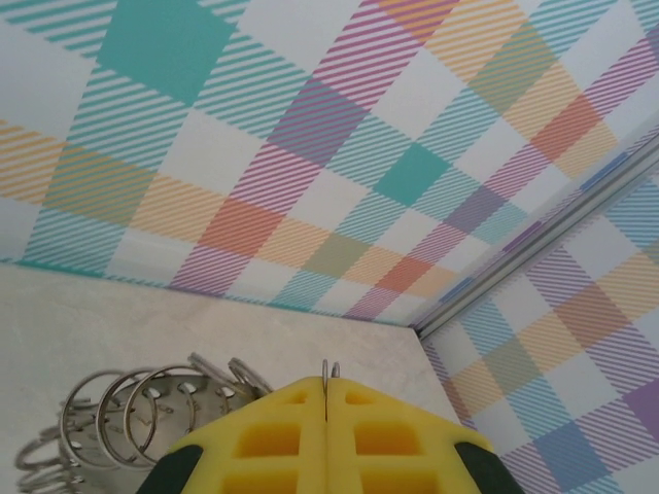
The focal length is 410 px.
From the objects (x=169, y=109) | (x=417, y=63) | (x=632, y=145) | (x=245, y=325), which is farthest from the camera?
(x=632, y=145)

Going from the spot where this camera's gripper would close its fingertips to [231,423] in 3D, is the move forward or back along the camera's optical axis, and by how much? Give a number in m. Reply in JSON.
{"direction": "back", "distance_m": 0.023}

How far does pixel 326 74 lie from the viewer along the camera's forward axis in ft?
1.37

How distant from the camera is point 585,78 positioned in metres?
0.53

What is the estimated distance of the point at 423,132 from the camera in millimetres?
516

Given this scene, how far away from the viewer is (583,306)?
2.401ft

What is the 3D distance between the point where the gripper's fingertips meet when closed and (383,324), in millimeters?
772

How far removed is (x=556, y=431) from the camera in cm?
71.9

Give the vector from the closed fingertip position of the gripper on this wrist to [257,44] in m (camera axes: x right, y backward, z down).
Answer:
(-0.062, -0.281, -0.225)

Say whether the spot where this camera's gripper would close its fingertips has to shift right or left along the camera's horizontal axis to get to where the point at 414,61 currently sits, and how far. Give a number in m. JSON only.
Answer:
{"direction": "right", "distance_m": 0.098}

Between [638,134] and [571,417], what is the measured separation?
496mm

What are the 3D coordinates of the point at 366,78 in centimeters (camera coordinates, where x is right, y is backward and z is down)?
(4.6, -43.5, -18.3)

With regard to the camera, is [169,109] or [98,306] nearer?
[169,109]

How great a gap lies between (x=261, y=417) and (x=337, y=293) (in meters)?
0.67

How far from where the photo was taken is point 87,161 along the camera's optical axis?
0.41 meters

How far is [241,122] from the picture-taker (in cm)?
42.8

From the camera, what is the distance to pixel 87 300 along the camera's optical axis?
18.59 inches

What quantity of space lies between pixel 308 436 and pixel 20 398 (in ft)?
1.39

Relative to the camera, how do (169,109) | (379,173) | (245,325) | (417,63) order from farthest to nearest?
(245,325) → (379,173) → (417,63) → (169,109)

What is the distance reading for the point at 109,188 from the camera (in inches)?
17.15

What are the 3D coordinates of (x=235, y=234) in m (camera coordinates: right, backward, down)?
(-0.119, -0.546, -0.019)

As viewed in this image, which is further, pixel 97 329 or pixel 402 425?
pixel 97 329

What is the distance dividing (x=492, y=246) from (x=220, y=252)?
526 mm

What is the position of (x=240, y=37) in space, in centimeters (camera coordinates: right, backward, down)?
(-7.6, -36.4, -19.1)

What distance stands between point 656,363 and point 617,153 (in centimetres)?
35.0

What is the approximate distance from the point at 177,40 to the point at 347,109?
0.19m

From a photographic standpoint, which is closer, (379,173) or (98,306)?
(98,306)
